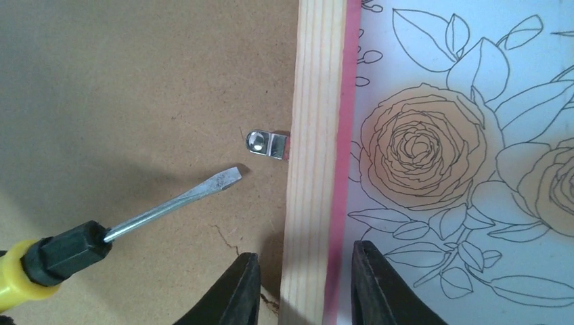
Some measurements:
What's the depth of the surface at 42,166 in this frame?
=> ~14.5 cm
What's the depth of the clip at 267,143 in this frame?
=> ~9.6 cm
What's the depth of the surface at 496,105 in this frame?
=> ~8.2 cm
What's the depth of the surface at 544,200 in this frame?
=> ~7.8 cm
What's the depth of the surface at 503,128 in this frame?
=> ~8.1 cm
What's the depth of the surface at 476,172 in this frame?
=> ~8.4 cm
